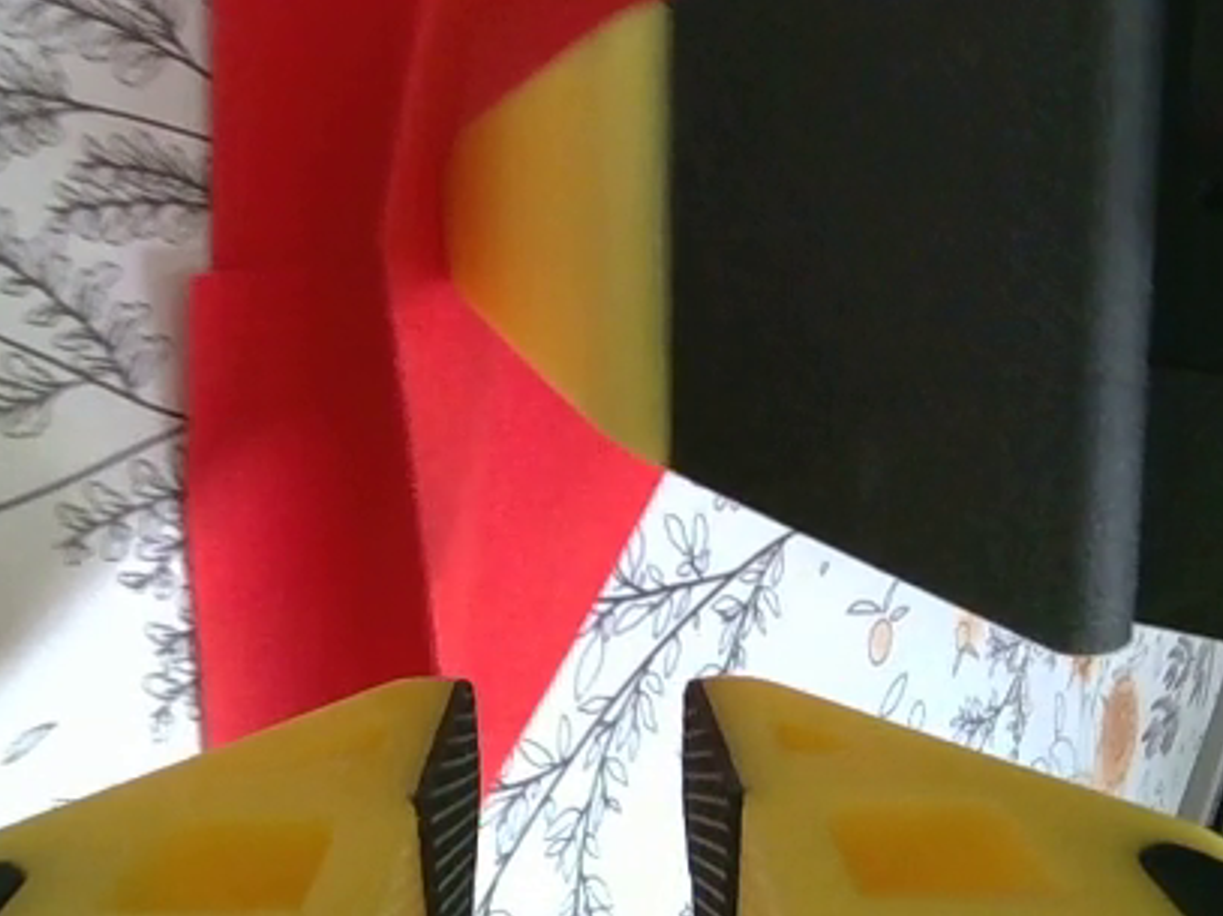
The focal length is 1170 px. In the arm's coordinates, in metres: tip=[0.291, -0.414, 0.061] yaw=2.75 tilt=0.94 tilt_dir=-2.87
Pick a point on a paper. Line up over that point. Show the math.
Paper: pixel (311, 479)
Spot straight below the gripper: (291, 652)
Gap right in the image ≈ 0.001 m
Gap up in the image ≈ 0.018 m
Image right, in the arm's axes = (cos(yaw), sin(yaw)) = (cos(2.75), sin(2.75)) = (-0.924, 0.382)
Image up, in the arm's axes = (-sin(yaw), cos(yaw)) = (-0.382, -0.924)
Move = gap right · image right + gap up · image up = 0.001 · (-0.924, 0.382) + 0.018 · (-0.382, -0.924) = (-0.008, -0.016) m
Goal = tip + move = (0.291, -0.414) + (-0.008, -0.016) = (0.283, -0.430) m
Length of the move = √((-0.008)² + (-0.016)²) = 0.018 m
Already lined up (within 0.02 m)? 0.018 < 0.02, so yes
